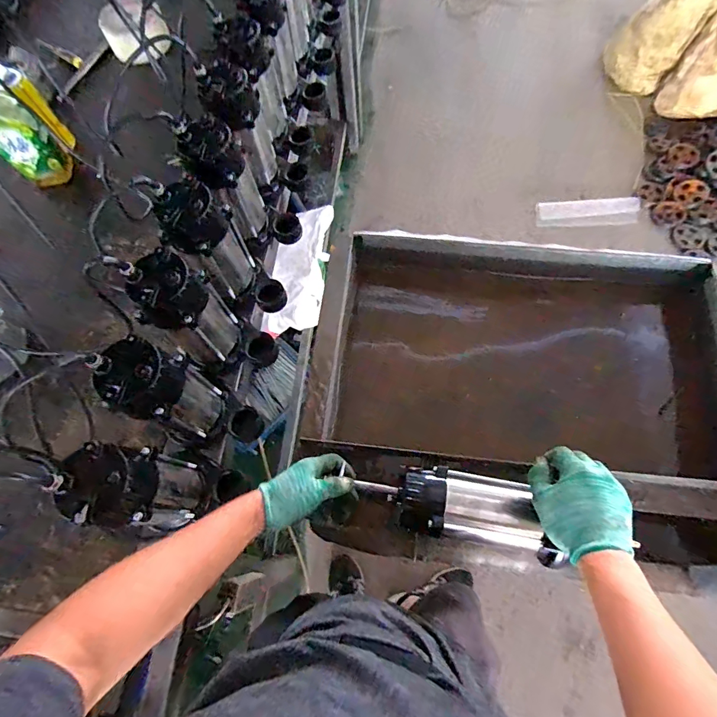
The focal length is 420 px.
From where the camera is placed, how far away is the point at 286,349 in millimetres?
1562

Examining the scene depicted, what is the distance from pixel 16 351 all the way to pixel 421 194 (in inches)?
63.52

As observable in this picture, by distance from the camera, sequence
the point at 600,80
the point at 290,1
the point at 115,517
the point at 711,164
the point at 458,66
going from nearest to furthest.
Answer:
the point at 115,517
the point at 290,1
the point at 711,164
the point at 600,80
the point at 458,66

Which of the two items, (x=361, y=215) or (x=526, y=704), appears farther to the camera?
(x=361, y=215)

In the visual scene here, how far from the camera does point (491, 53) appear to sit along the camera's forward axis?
2194mm

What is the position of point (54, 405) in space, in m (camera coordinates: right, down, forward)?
(-0.578, 0.089, 0.799)

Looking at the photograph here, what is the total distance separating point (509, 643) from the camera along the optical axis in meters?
1.36

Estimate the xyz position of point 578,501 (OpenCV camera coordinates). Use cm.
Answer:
(24.4, 15.8, 46.6)

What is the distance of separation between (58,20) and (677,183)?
2.14 m

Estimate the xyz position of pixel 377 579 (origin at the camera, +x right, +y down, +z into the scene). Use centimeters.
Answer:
(6.1, 70.6, 134.4)

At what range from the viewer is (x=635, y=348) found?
90.2 cm

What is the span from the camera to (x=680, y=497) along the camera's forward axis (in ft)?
2.13

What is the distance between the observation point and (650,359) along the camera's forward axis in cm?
89.1

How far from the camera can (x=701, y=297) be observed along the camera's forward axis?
2.680 feet

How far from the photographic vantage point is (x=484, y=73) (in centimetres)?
223.7

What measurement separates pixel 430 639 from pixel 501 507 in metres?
0.18

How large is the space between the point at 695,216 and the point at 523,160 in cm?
72.6

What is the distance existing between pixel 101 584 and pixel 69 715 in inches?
4.31

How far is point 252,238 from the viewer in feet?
2.58

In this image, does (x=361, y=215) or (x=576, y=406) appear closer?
(x=576, y=406)

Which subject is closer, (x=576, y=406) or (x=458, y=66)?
(x=576, y=406)

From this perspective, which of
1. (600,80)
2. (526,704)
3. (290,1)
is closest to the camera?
(290,1)

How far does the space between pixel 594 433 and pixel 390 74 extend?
7.214 feet
